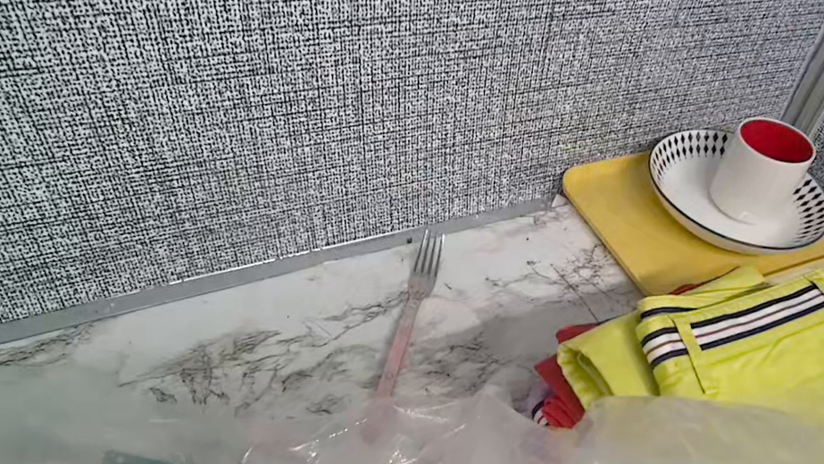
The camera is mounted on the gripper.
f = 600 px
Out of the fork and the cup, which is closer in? the fork
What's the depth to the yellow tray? 61.8 cm
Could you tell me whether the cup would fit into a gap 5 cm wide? no
